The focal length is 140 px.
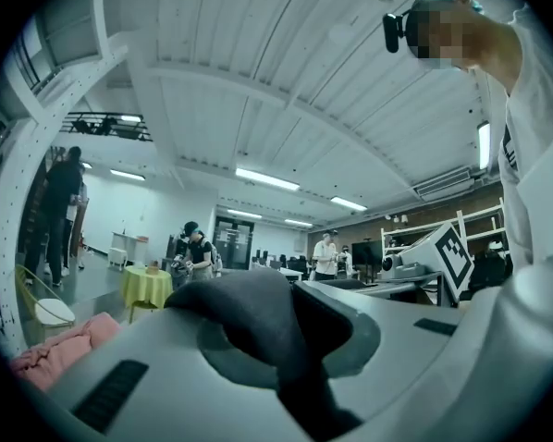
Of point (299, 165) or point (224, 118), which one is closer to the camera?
point (224, 118)

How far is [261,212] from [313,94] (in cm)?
377.0

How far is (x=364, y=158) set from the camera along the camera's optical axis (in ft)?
6.784

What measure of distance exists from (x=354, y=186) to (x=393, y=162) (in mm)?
1112

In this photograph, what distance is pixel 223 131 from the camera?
1.902 metres

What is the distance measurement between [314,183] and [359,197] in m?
1.489

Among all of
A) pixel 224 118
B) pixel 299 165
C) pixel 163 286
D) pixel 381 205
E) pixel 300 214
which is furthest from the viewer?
pixel 300 214

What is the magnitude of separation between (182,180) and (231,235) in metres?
2.254

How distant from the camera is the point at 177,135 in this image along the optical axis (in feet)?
6.363

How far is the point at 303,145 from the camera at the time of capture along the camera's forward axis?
2057 millimetres

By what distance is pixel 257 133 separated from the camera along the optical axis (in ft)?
6.268

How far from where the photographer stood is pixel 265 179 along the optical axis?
2.427m

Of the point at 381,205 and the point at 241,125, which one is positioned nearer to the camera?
the point at 241,125

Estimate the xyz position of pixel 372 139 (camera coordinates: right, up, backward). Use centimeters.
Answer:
(143.5, 122.9, -164.2)

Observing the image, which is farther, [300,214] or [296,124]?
[300,214]

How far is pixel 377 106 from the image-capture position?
1.138 meters

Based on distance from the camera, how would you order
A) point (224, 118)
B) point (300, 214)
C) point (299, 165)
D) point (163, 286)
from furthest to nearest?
point (300, 214) > point (299, 165) > point (224, 118) > point (163, 286)

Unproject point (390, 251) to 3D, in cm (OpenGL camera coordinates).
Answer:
(327.4, -93.8, -329.4)

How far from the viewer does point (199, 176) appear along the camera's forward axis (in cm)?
330.4

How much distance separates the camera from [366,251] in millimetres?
3985

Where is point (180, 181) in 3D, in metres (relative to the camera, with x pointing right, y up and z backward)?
(-2.487, 0.989, -3.170)

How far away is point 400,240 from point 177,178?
6047 mm

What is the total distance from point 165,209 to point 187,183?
94.4cm
